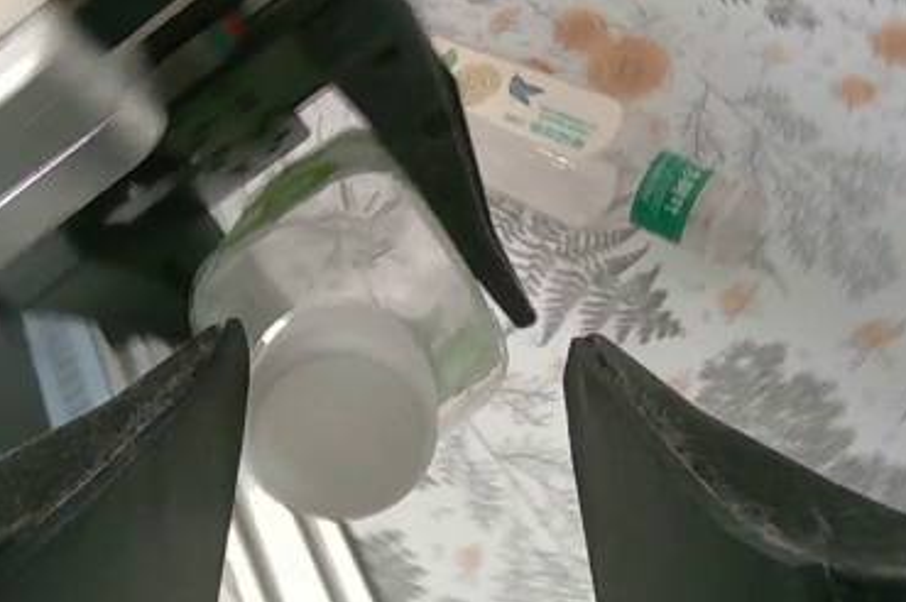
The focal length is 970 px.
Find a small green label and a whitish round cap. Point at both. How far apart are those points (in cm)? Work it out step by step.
Small green label: pixel (669, 187), depth ~ 45.7 cm
Whitish round cap: pixel (344, 390), depth ~ 15.1 cm
Gap in the image plane ~ 13.9 cm
Depth gap = 45.7 - 15.1 = 30.6 cm
Distance = sqrt(gap in the image plane**2 + depth gap**2) = sqrt(13.9**2 + 30.6**2) = 33.6 cm
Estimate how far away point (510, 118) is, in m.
0.48
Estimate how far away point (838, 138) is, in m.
0.49
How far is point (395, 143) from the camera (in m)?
0.22
